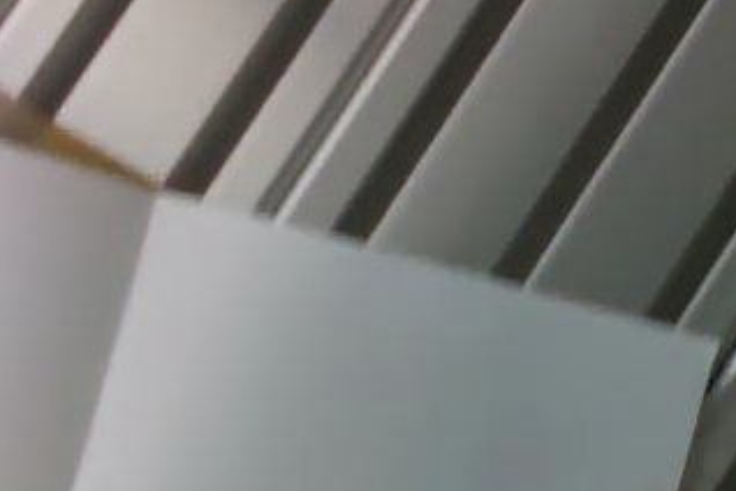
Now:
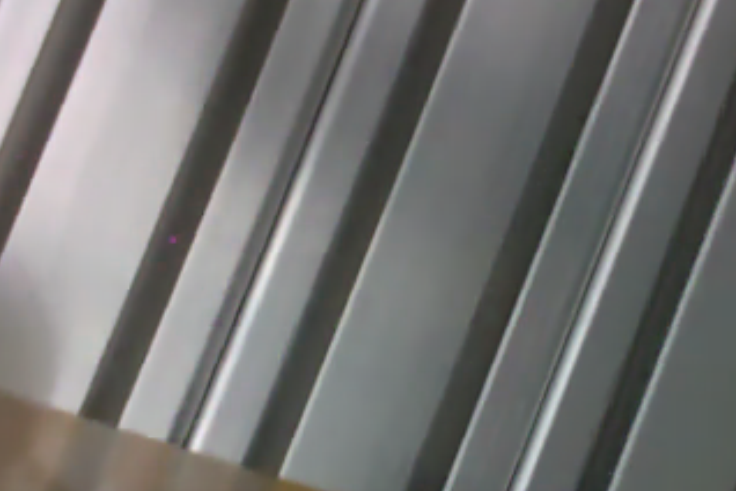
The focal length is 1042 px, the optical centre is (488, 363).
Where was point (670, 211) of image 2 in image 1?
out of view
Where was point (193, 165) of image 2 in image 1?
out of view
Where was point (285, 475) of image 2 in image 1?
[57, 119]
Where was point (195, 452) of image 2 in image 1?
out of view
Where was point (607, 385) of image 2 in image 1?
[406, 108]
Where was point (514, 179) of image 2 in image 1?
out of view
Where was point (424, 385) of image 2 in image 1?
[219, 63]
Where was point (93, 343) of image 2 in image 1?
out of view
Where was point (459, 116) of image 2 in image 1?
out of view
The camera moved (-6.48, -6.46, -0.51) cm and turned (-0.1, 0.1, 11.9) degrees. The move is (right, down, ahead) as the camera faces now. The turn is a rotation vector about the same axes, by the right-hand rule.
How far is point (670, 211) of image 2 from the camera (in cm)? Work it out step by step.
Match in image 1: out of view, so can't triangulate
Estimated depth ≈ 27.1 cm
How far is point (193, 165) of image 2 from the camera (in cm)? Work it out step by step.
Match in image 1: out of view, so can't triangulate
Estimated depth ≈ 25.8 cm
